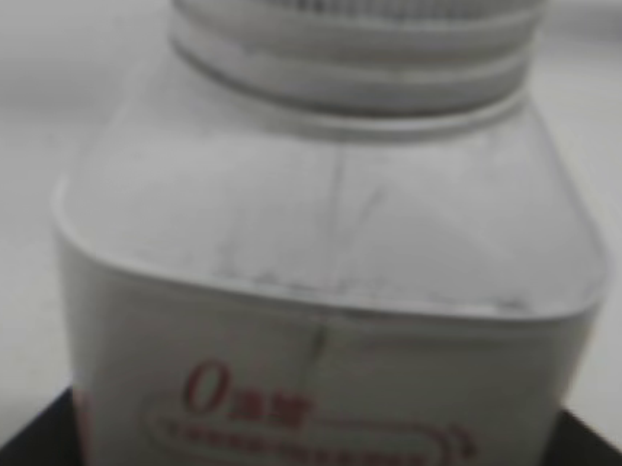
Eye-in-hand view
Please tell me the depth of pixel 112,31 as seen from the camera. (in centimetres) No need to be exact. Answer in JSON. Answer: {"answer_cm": 35}
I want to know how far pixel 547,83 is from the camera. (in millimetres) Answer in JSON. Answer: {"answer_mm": 337}
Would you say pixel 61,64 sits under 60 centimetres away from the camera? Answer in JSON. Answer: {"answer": true}
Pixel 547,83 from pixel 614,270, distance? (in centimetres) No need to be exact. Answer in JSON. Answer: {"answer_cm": 14}
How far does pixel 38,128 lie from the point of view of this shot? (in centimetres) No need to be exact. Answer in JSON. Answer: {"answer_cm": 27}
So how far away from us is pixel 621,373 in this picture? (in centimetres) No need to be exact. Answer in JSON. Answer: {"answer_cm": 20}
